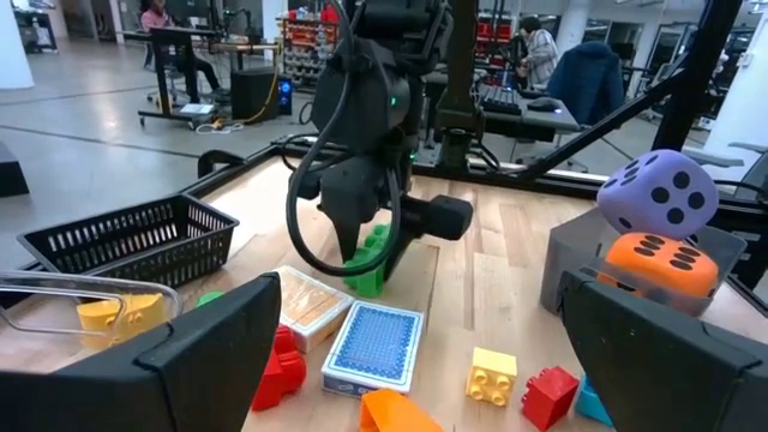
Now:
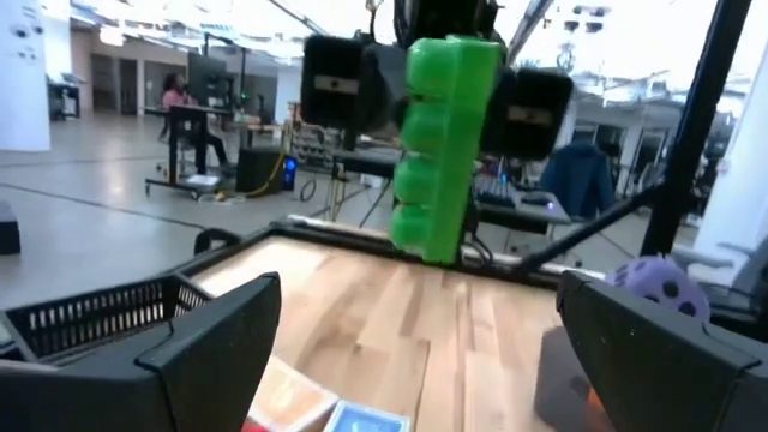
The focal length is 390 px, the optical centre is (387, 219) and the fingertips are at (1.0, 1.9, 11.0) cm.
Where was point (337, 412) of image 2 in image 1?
[353, 311]
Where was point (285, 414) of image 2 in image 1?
[304, 315]
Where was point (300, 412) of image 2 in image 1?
[318, 312]
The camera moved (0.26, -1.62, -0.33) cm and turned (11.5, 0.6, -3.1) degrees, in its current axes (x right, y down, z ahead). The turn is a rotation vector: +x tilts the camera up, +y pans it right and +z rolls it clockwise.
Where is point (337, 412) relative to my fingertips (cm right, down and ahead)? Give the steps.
Same point in image 1: (353, 311)
Lens distortion: small, but there's too little parallax to triangulate reliably
Depth ≈ 32.5 cm
Right of the camera = (x - centre x) * depth / focal length = (337 - 387) * 32.5 / 390 = -4.2 cm
Down from the camera = (y - centre y) * depth / focal length = (412 - 219) * 32.5 / 390 = 16.1 cm
From the fingertips = (right, down, depth) - fingertips = (-4.2, 16.1, 32.5) - (1.0, 1.9, 11.0) = (-5.2, 14.2, 21.5) cm
Between the fingers? no
